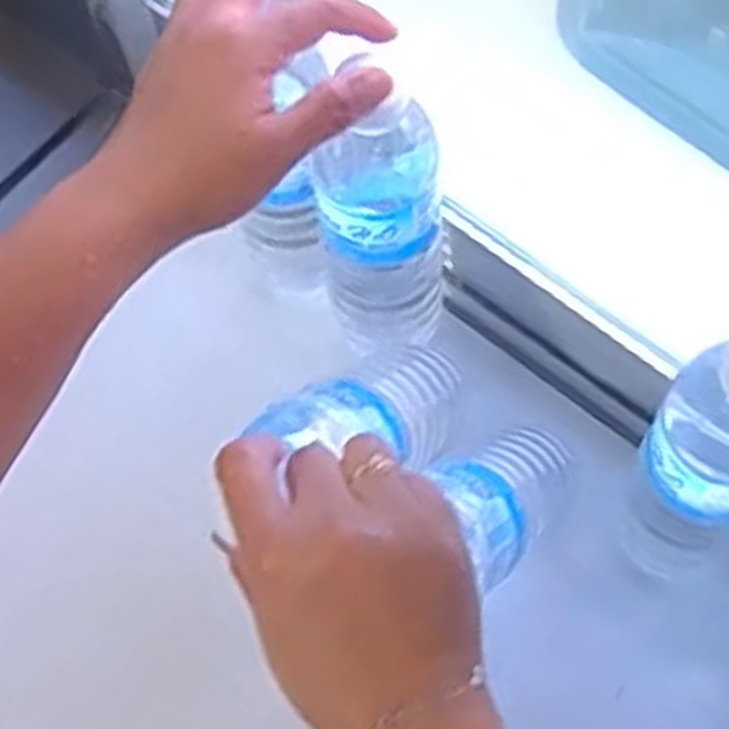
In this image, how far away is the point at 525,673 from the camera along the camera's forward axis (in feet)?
1.845

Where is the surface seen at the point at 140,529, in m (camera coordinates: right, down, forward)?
(-0.122, 0.091, 0.619)

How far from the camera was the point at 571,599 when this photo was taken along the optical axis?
573mm

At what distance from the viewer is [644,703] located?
21.57 inches

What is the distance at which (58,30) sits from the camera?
0.814 meters

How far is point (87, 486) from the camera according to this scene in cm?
62.0

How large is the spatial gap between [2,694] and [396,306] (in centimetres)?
29.5

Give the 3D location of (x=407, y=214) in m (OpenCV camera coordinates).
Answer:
(0.020, -0.067, 0.517)

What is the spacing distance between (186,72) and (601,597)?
0.326 meters

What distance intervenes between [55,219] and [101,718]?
0.972 feet

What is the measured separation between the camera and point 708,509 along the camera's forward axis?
469mm

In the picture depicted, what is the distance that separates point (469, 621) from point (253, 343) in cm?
30.2

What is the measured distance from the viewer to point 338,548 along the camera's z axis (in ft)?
1.219

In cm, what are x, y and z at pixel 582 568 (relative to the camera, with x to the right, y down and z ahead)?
(11.4, 10.7, 57.7)

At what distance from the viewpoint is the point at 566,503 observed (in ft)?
1.923

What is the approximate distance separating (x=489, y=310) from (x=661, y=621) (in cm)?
19.5

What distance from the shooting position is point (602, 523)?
0.581 m

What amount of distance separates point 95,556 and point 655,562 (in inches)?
11.76
